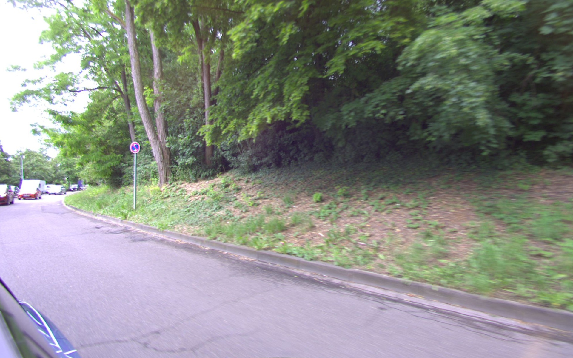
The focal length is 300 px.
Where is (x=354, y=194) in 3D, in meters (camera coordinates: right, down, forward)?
(1.75, 0.39, 7.24)

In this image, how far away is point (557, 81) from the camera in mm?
6237

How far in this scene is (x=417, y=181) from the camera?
6.95m

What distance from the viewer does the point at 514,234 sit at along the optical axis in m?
4.47

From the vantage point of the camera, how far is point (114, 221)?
444 inches

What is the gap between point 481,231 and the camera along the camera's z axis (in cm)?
471

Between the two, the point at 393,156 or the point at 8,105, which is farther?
the point at 8,105

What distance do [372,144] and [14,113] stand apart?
18989 millimetres

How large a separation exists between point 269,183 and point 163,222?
3476 mm

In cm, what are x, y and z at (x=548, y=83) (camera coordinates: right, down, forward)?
(580, -199, 648)

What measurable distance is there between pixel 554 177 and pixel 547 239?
7.11 feet

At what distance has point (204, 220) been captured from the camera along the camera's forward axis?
329 inches

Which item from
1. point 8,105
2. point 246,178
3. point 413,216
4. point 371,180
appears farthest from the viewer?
point 8,105

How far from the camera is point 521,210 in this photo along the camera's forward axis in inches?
192

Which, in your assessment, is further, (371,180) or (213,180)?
(213,180)

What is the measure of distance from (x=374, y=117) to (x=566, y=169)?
3736 millimetres

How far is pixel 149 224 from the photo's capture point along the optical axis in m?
9.19

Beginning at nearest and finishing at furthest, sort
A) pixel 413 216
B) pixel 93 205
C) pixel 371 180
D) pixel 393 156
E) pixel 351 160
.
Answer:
1. pixel 413 216
2. pixel 371 180
3. pixel 393 156
4. pixel 351 160
5. pixel 93 205

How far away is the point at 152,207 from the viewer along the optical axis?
433 inches

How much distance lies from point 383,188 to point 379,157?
7.07ft

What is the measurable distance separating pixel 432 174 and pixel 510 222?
260 cm

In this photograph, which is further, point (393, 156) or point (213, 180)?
point (213, 180)

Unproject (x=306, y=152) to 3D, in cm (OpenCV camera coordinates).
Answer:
(95, -98, 1178)
